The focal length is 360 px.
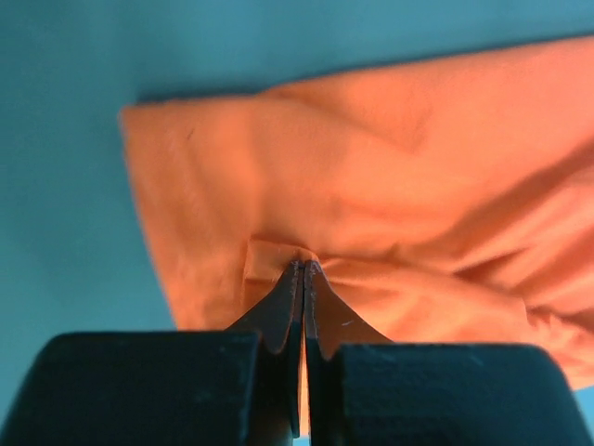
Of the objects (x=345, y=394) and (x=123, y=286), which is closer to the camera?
(x=345, y=394)

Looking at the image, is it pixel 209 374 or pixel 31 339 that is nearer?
pixel 209 374

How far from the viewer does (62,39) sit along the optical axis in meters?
0.109

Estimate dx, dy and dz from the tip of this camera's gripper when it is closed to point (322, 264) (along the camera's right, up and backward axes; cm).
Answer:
(0.8, 0.2, -0.5)

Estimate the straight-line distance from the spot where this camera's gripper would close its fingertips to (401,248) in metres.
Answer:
0.047

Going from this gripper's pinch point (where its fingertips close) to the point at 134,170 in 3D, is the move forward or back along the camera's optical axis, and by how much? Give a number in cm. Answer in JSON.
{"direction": "back", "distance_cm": 2.2}

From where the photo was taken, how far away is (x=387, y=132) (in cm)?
13.8

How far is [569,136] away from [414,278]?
0.090 m

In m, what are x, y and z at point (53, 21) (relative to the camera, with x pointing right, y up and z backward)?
(-0.074, 0.060, -0.107)

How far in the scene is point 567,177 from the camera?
16.0cm

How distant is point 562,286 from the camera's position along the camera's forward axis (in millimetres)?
184

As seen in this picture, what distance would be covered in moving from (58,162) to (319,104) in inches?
3.67

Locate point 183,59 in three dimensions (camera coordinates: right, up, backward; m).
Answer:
(-0.039, 0.054, -0.118)

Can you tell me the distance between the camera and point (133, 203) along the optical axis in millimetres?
136

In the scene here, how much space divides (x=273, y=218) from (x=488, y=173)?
0.095m

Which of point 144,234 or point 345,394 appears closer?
point 345,394

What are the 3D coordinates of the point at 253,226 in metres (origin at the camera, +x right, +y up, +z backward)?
(-0.019, -0.001, -0.145)

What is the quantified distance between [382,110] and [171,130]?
3.00 inches

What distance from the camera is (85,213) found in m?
0.133

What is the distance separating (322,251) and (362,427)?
4.91 inches

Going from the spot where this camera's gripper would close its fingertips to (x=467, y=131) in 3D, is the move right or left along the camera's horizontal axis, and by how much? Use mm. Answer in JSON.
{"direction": "right", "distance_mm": 65}

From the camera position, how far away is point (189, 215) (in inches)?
5.40

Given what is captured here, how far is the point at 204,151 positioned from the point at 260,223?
35 mm

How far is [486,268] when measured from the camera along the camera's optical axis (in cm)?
17.5

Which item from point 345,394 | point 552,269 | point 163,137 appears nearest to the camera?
point 345,394

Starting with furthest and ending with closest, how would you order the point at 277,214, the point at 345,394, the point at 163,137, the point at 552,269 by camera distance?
1. the point at 552,269
2. the point at 277,214
3. the point at 163,137
4. the point at 345,394

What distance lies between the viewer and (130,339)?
0.112 ft
